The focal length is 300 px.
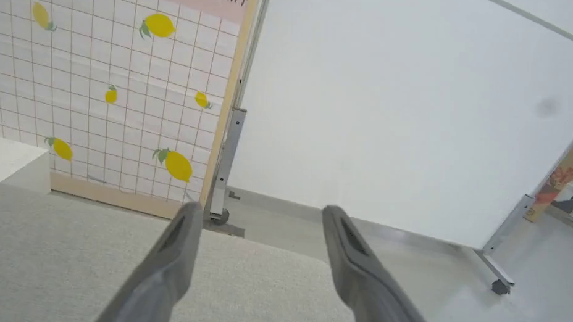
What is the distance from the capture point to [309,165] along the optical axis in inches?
43.68

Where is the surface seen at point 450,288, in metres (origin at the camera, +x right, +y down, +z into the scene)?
(0.614, 0.480, 1.175)

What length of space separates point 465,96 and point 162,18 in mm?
936

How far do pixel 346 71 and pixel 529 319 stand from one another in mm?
1113

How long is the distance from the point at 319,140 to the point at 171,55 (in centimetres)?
54.7

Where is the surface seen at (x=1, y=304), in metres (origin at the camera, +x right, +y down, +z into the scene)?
(-0.247, 0.124, 0.225)

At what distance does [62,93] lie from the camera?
30.07 inches

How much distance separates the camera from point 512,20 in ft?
3.18

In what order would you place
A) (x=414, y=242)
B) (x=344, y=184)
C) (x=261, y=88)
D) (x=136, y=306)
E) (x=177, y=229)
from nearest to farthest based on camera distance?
1. (x=136, y=306)
2. (x=177, y=229)
3. (x=261, y=88)
4. (x=344, y=184)
5. (x=414, y=242)

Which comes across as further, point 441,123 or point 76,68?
point 441,123

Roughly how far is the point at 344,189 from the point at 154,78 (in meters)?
0.75

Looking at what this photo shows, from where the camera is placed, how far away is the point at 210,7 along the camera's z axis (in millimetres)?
721

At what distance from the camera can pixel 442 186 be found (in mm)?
1186

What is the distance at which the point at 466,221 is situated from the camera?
4.147 feet

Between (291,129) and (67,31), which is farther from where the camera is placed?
(291,129)

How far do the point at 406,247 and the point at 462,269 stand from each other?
0.25 metres

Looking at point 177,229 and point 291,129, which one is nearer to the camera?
point 177,229

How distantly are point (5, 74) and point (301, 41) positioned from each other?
81.5 centimetres

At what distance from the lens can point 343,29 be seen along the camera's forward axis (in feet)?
3.08

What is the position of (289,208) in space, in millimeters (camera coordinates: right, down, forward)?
(15, 190, 1215)

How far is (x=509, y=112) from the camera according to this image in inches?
42.76

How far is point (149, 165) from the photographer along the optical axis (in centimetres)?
86.8

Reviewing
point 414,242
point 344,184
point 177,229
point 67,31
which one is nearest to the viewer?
point 177,229
